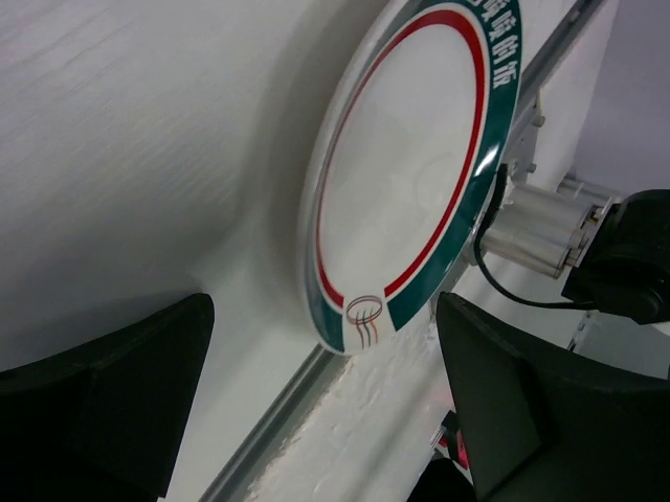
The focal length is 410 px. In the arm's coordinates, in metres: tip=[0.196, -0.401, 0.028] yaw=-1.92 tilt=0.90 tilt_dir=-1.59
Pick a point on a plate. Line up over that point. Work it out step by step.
Plate: pixel (410, 145)
Spot straight below the gripper: (262, 267)
Gap right in the picture ≈ 0.108 m
Gap up in the picture ≈ 0.019 m
Picture right, in the arm's axes = (cos(yaw), sin(yaw)) = (cos(-1.92), sin(-1.92)) = (-0.342, -0.940)
Picture up, in the arm's axes = (-sin(yaw), cos(yaw)) = (0.940, -0.342)
Move = gap right × picture right + gap up × picture up = 0.108 × (-0.342, -0.940) + 0.019 × (0.940, -0.342) = (-0.019, -0.108) m
Goal = tip + move = (0.196, -0.401) + (-0.019, -0.108) = (0.177, -0.509) m
Distance to move = √((-0.019)² + (-0.108)²) = 0.110 m
Lined up already (within 0.02 m)? 0.110 ≥ 0.02, so no
